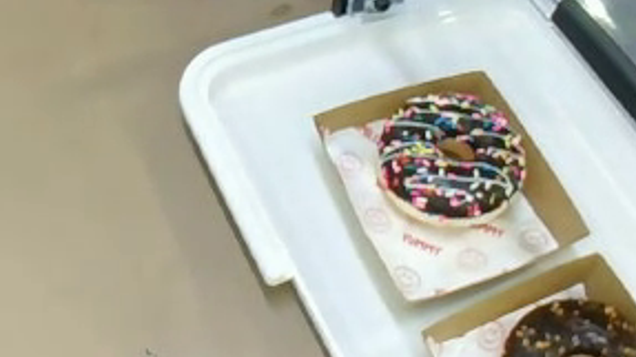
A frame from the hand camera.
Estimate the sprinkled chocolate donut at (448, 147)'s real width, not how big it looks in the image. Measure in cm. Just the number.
9.1

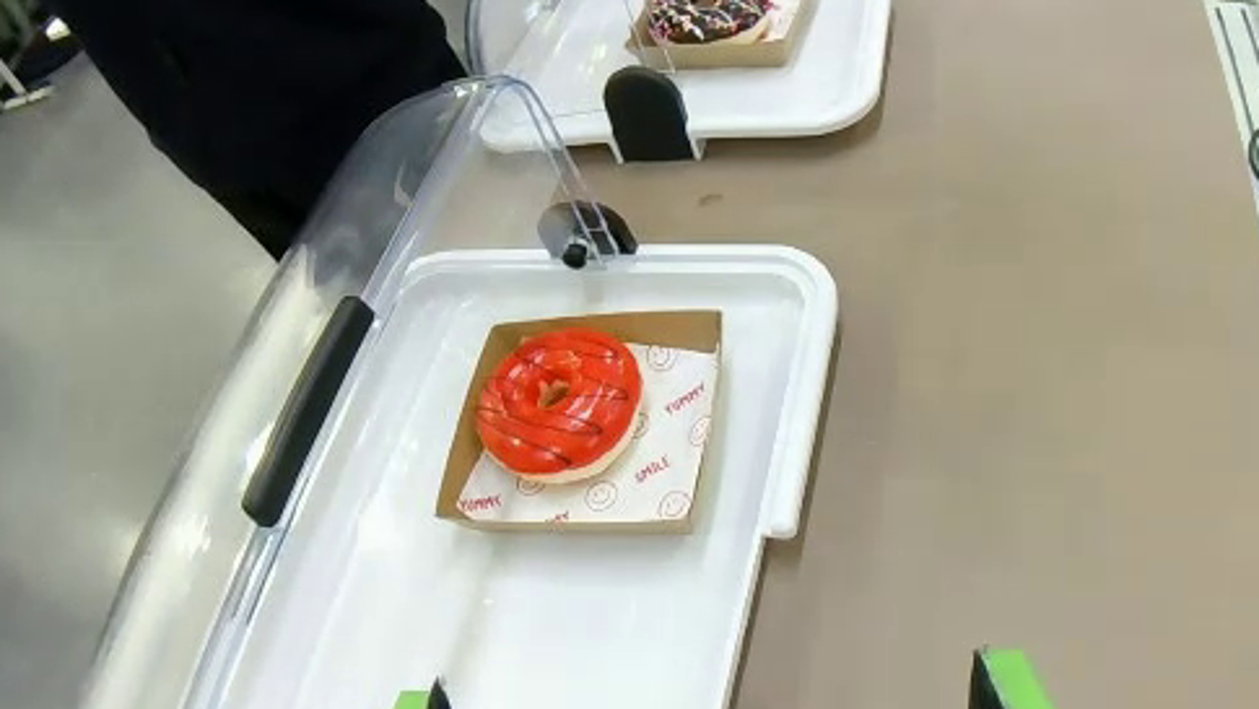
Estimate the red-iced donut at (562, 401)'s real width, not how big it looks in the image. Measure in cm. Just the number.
8.7

